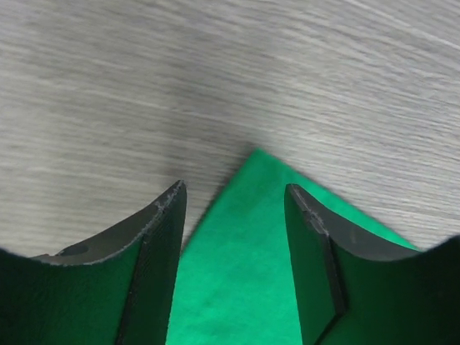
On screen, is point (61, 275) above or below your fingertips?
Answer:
below
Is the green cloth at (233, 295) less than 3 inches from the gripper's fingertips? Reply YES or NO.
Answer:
YES
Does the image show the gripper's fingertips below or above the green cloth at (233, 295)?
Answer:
above
